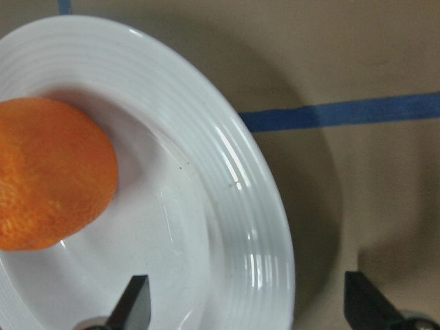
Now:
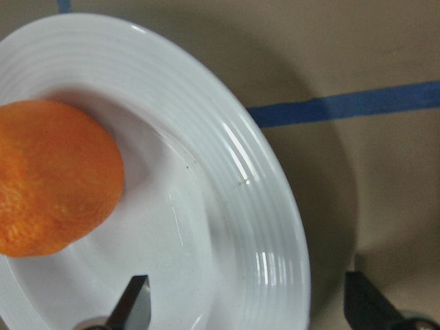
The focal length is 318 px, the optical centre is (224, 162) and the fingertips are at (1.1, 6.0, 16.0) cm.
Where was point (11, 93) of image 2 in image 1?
[9, 90]
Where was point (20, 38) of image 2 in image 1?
[20, 36]
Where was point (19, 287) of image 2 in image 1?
[8, 281]
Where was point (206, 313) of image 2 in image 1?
[195, 312]
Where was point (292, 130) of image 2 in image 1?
[282, 136]
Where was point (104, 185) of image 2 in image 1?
[99, 183]
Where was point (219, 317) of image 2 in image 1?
[207, 315]
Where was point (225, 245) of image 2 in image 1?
[214, 245]
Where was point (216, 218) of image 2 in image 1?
[206, 218]
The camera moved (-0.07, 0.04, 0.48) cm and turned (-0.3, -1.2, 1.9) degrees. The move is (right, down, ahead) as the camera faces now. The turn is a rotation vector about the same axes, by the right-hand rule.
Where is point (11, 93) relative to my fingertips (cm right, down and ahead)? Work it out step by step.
Match in image 1: (9, 90)
Lens distortion: small
Without the rotation = (9, 90) rotated by (0.3, 1.2, -1.9) degrees = (16, 96)
Parallax in x = 16 - 11 = 5 px, too small to triangulate
Depth by eye ~ 16.8 cm
Right of the camera = (x - centre x) * depth / focal length = (11 - 224) * 16.8 / 318 = -11.3 cm
Down from the camera = (y - centre y) * depth / focal length = (93 - 162) * 16.8 / 318 = -3.6 cm
Offset = (right, down, depth) - fingertips = (-11.3, -3.6, 16.8) - (1.1, 6.0, 16.0) = (-12.4, -9.6, 0.8) cm
Would closing now pinch that exact spot? no
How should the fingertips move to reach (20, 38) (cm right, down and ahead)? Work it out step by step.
Match in image 1: (20, 36)
Lens distortion: small
Without the rotation = (20, 36) rotated by (0.3, 1.2, -1.9) degrees = (25, 42)
Parallax in x = 25 - 20 = 5 px, too small to triangulate
Depth by eye ~ 15.1 cm
Right of the camera ~ -9.8 cm
Down from the camera ~ -6.0 cm
Offset = (right, down, depth) - fingertips = (-9.8, -6.0, 15.1) - (1.1, 6.0, 16.0) = (-10.9, -12.0, -0.9) cm
Would closing now pinch that exact spot? no
